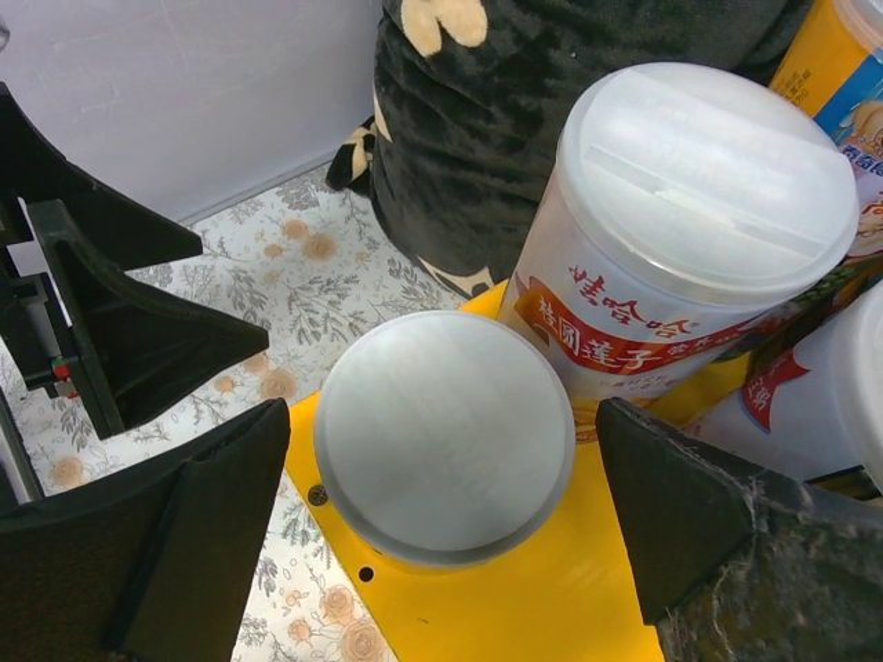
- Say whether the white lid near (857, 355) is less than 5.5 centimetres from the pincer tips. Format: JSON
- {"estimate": false}
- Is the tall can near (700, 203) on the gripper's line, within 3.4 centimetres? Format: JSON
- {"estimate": false}
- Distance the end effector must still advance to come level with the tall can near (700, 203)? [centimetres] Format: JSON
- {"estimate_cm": 1.1}
